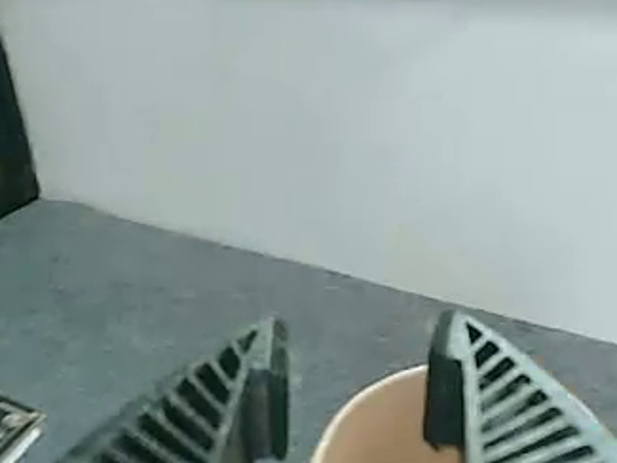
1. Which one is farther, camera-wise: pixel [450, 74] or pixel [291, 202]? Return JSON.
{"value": "pixel [291, 202]"}
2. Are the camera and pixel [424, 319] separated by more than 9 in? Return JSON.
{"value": true}
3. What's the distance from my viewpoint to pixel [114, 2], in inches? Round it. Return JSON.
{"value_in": 25}
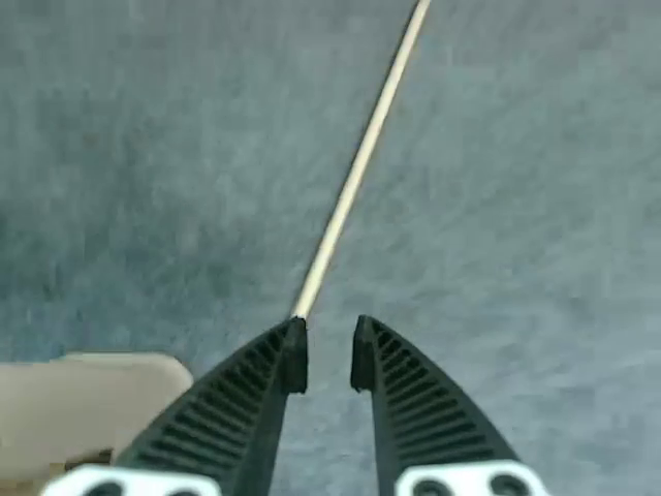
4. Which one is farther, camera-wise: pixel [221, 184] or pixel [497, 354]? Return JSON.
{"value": "pixel [221, 184]"}
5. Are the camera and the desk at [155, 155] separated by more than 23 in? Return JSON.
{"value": false}
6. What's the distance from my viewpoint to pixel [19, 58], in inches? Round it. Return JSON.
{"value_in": 11}
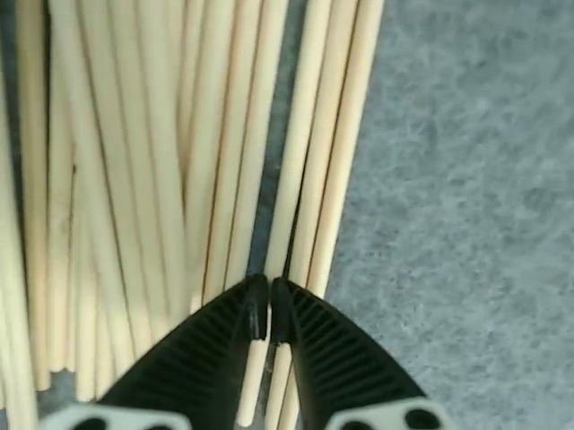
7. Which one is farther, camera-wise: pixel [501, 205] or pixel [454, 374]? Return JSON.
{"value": "pixel [454, 374]"}
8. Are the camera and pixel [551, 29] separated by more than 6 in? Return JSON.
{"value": false}
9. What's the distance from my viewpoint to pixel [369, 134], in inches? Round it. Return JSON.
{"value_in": 4}
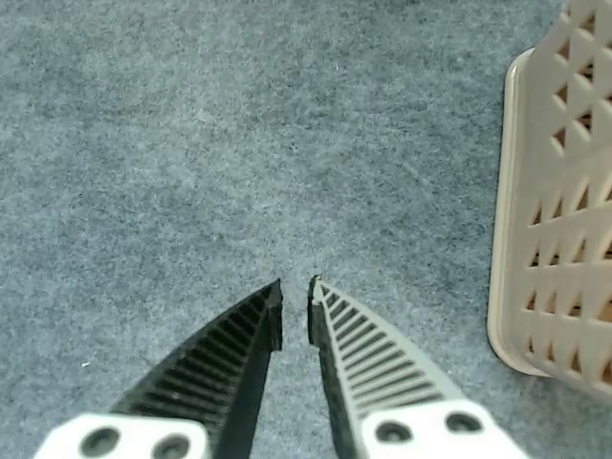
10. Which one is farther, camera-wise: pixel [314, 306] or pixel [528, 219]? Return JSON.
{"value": "pixel [528, 219]"}
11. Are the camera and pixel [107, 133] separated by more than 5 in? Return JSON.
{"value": true}
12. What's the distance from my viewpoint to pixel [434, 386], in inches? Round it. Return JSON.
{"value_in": 3}
